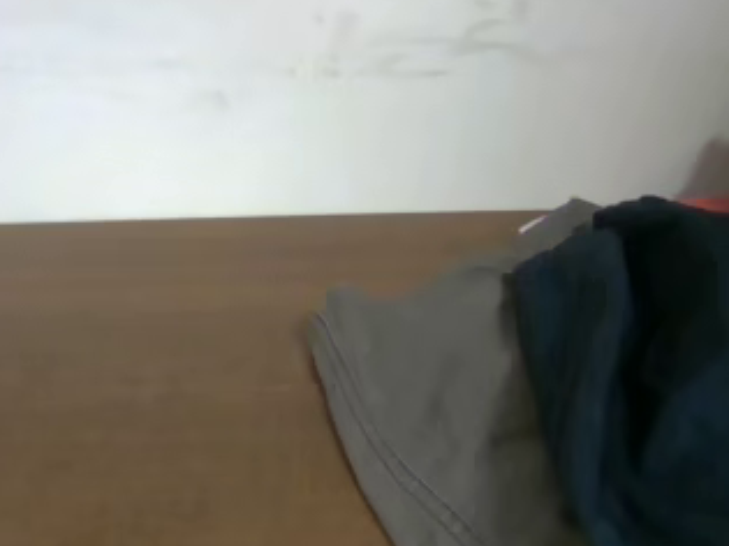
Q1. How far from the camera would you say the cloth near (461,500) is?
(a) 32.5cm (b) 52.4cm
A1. a

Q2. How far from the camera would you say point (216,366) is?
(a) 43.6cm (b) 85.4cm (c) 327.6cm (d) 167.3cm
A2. a

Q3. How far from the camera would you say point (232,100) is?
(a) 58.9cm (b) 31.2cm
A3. a

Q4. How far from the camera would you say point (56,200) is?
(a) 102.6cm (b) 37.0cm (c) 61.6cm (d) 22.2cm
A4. c

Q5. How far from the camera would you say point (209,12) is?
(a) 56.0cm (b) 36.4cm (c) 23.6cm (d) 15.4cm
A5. a

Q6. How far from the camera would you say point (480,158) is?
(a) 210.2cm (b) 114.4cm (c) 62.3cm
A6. c

